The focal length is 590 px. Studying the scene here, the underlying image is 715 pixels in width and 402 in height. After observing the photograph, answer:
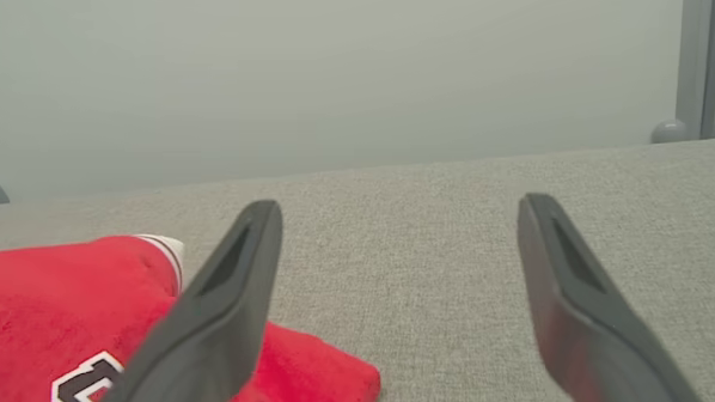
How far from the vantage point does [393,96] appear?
67.5 cm

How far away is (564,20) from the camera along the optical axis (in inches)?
23.48

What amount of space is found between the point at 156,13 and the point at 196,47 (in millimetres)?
57

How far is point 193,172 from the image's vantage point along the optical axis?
0.777 m

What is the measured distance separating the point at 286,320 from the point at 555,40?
0.461m

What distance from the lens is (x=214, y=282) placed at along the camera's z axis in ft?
0.292

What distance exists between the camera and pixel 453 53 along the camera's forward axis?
63.5 cm

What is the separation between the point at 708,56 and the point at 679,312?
0.469 metres

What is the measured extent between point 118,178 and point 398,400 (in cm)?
65.4

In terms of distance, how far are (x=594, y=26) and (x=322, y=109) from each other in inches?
12.65

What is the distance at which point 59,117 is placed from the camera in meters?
0.755

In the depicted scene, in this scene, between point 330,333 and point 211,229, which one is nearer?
point 330,333

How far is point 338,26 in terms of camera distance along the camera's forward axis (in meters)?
0.637

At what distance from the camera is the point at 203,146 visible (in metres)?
0.752

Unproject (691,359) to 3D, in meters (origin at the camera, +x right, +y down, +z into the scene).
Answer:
(0.127, 0.060, 0.228)

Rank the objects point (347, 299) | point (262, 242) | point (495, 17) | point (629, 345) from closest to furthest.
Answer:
point (629, 345)
point (262, 242)
point (347, 299)
point (495, 17)

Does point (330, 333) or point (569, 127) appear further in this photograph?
point (569, 127)

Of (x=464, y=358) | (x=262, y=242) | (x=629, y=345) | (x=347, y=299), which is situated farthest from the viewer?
(x=347, y=299)

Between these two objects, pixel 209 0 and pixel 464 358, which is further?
pixel 209 0

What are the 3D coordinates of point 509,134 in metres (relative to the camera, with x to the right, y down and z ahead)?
(0.180, -0.078, 0.684)

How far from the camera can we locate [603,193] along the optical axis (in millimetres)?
333

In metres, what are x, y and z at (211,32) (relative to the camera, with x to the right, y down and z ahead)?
(-0.167, -0.191, 0.661)

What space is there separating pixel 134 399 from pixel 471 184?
0.315 metres
